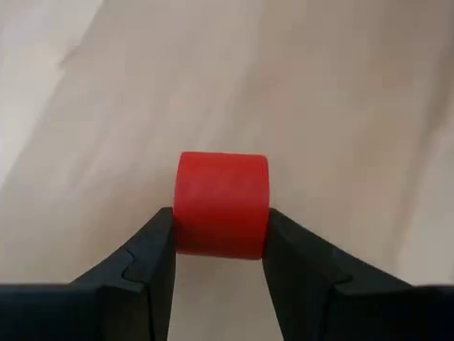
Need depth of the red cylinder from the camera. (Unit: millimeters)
93 mm
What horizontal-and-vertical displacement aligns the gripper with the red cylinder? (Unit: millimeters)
0 mm to the right; 21 mm up
